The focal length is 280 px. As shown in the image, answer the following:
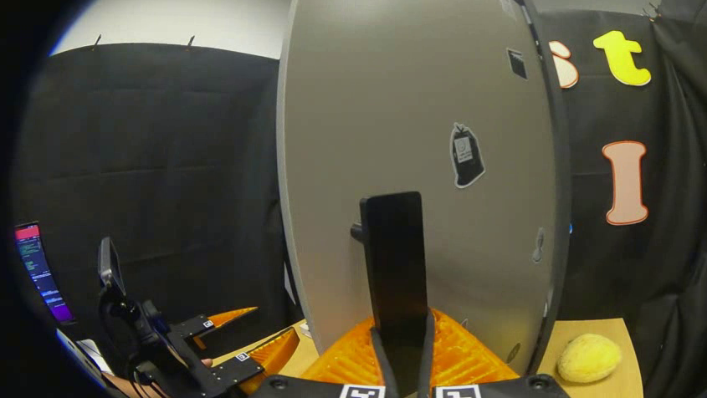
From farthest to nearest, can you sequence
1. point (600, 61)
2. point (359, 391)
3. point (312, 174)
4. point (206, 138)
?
point (206, 138) → point (600, 61) → point (312, 174) → point (359, 391)

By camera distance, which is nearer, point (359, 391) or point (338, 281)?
point (359, 391)

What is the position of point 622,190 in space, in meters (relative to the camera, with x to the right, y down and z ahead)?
(0.849, -0.033, 0.532)

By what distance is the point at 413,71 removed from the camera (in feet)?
0.510

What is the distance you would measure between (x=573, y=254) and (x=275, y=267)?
48.66 inches

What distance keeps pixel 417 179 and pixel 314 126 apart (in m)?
0.072

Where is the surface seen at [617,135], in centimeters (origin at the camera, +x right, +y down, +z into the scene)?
(82.4, -24.1, 51.8)

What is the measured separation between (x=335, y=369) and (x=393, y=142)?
0.137 meters

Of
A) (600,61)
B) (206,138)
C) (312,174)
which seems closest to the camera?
(312,174)

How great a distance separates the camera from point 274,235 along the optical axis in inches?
47.94

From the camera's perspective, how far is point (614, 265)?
1.844ft

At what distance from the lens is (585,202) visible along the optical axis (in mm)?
614

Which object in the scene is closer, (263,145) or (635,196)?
(635,196)

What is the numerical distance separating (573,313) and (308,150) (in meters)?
1.110

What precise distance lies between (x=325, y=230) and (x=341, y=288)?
0.038 m

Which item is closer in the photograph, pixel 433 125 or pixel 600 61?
pixel 433 125

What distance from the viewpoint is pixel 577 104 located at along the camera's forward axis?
1.900 ft

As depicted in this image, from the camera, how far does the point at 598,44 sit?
0.470m

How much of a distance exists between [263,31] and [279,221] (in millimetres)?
1548

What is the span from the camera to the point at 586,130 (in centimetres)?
58.0

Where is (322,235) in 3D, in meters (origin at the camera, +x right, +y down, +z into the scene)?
(-0.016, 0.021, 0.135)

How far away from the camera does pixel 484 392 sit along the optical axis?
5.4cm

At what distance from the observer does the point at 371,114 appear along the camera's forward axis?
0.482 ft
